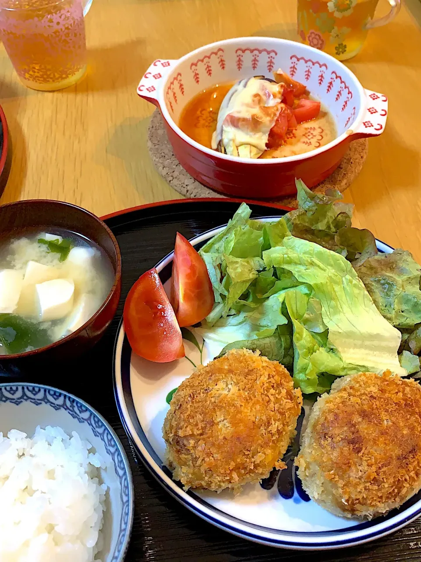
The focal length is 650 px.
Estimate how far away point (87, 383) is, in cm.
41.6
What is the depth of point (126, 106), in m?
0.611
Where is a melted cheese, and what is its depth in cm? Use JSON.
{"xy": [248, 117], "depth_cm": 51.6}
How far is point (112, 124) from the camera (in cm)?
59.3
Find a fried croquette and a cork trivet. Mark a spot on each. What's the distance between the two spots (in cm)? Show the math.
Fried croquette: pixel (231, 422), depth ≈ 37.7 cm
Cork trivet: pixel (201, 190), depth ≈ 52.3 cm
Gap in the image plane ≈ 15.6 cm
Depth gap = 52.3 - 37.7 = 14.6 cm
Total distance = √(gap in the image plane² + depth gap²) = √(15.6² + 14.6²) = 21.4 cm
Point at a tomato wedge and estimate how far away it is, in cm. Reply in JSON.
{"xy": [152, 321], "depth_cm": 42.9}
